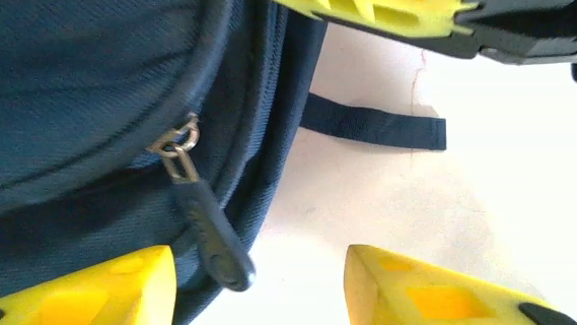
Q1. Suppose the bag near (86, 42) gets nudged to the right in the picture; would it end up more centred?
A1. yes

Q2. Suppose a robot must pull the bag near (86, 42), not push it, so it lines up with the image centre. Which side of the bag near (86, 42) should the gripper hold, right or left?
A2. right

